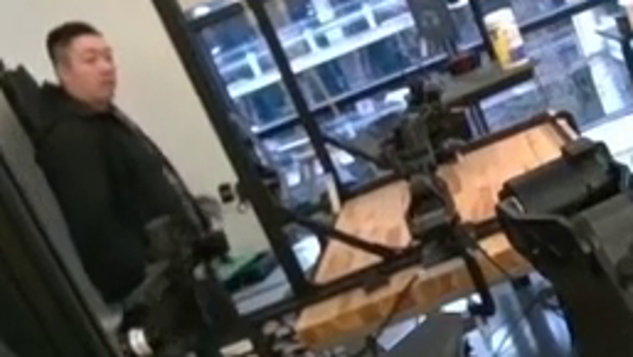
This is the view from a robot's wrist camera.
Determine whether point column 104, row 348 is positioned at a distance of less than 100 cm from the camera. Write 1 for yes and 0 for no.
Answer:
1
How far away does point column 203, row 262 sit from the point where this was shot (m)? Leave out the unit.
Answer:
1.973
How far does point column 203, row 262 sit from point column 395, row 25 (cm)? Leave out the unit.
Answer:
340.2
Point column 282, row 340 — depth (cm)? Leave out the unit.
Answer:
183.9
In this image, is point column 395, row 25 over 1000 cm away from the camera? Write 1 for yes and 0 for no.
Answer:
0
